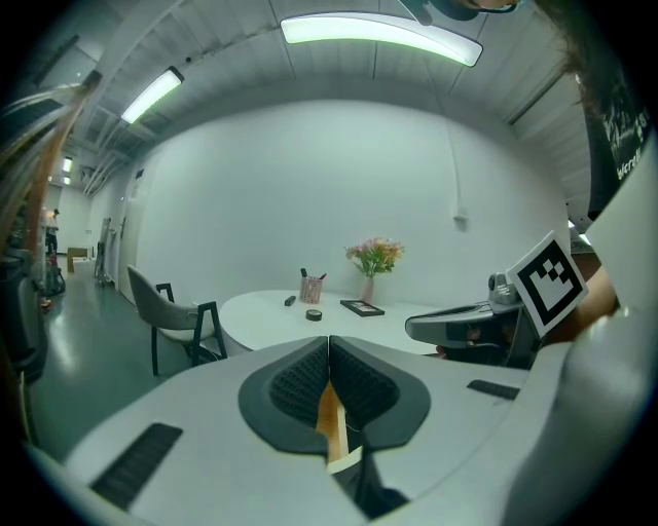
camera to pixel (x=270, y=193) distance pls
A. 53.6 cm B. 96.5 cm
B

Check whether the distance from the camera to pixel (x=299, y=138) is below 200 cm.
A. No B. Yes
B

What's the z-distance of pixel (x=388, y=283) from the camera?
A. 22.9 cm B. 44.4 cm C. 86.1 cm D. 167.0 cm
C

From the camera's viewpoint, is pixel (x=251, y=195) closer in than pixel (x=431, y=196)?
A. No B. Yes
A

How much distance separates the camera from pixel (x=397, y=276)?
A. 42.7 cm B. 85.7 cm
B

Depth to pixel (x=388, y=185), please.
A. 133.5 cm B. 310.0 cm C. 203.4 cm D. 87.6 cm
D

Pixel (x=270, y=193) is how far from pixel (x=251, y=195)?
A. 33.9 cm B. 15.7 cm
B

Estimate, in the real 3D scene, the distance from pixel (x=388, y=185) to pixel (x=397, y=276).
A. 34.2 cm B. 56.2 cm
B

